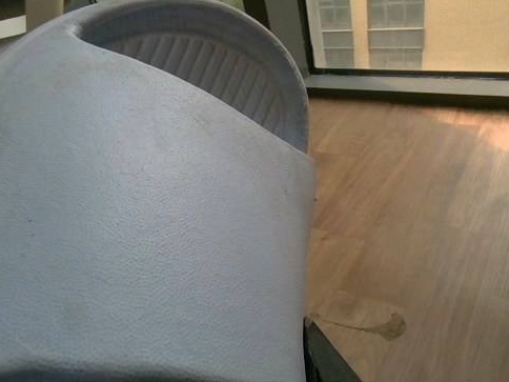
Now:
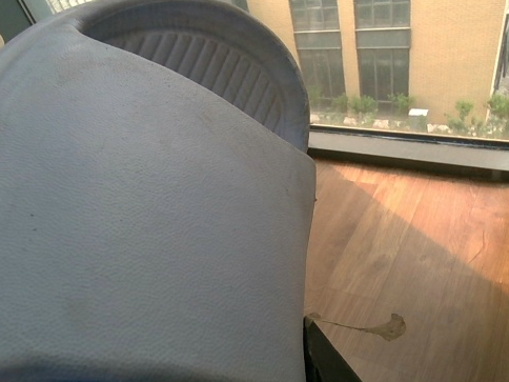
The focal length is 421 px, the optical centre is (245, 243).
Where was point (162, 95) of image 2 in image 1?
moved
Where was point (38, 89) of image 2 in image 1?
moved
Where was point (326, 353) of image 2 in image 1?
on the gripper
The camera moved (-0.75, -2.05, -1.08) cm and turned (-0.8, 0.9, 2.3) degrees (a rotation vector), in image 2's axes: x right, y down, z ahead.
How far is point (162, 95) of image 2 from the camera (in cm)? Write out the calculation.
Match in image 1: it moved, so can't triangulate
Depth ≈ 8.3 cm
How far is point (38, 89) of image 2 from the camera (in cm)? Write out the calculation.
Match in image 1: it moved, so can't triangulate
Depth ≈ 8.0 cm
